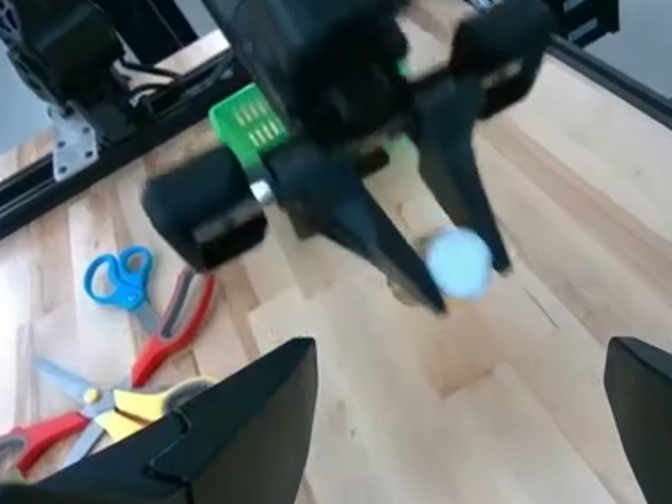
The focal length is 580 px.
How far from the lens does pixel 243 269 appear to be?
458 millimetres

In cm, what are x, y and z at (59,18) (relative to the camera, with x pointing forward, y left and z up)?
(52.2, 23.1, 19.8)

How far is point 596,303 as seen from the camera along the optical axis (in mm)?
317

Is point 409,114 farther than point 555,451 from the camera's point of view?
No

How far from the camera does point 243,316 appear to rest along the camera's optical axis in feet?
1.404

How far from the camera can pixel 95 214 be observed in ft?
1.945

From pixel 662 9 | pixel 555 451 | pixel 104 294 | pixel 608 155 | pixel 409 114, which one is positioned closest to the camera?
pixel 409 114

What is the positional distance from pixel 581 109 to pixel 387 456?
0.942 ft

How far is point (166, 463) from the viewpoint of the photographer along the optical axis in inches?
2.51

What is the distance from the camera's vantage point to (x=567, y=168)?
1.267ft

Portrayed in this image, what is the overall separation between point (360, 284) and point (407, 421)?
0.109m

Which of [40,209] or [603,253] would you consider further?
[40,209]

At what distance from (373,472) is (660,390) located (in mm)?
254

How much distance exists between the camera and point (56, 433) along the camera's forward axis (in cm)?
41.8

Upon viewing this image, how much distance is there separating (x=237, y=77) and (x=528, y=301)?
1.345 ft

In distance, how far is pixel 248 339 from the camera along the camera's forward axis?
41.1 cm

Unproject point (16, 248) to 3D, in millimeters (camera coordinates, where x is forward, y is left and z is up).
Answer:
(609, 310, 3)

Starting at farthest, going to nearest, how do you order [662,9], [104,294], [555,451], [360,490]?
1. [662,9]
2. [104,294]
3. [360,490]
4. [555,451]

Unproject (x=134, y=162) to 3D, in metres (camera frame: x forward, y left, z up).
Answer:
(0.625, 0.204, 0.091)

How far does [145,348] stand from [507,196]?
0.279 metres

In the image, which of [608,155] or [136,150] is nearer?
[608,155]

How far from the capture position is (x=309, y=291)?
0.416 meters

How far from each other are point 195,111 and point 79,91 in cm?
10.5
